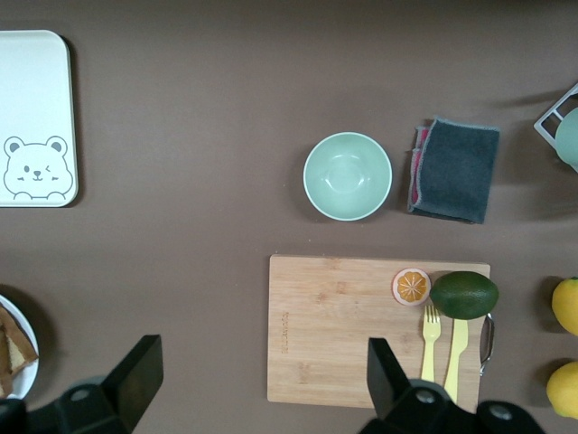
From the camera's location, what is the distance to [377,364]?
12.8 centimetres

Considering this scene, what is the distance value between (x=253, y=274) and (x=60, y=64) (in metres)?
0.439

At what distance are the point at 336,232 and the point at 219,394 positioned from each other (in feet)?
1.086

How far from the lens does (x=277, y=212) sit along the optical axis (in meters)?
0.539

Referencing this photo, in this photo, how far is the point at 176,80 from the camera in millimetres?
529

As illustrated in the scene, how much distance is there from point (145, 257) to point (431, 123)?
486 mm

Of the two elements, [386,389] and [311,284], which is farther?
[311,284]

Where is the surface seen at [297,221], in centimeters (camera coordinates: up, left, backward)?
(-0.5, -1.0, -53.9)

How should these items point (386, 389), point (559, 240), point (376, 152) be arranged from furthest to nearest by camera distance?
point (559, 240) > point (376, 152) > point (386, 389)

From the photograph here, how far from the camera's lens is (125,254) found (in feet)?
1.845

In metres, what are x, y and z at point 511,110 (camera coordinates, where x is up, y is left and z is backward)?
(0.156, -0.320, -0.503)

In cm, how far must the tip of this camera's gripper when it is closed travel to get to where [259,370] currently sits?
44.6

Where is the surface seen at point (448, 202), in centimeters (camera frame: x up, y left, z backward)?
(2.3, -22.2, -49.3)

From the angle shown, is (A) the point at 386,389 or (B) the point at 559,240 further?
(B) the point at 559,240

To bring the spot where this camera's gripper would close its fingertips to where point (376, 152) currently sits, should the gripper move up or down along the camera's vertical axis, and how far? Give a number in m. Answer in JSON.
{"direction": "up", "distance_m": 0.150}

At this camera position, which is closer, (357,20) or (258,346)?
(357,20)

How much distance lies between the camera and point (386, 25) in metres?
0.503

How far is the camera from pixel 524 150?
507 millimetres

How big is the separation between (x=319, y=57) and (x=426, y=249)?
0.328 m

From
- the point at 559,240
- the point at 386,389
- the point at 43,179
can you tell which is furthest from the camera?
the point at 43,179

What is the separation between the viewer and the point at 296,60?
1.690 ft

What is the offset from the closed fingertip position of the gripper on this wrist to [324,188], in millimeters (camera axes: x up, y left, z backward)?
(104, -60, -349)

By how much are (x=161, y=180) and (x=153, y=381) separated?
0.449 metres

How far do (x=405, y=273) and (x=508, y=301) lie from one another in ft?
0.555

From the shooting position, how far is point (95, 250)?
0.565 meters

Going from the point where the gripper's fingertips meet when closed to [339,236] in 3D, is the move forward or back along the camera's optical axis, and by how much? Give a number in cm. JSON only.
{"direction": "forward", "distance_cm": 37.3}

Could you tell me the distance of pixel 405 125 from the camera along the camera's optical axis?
514 mm
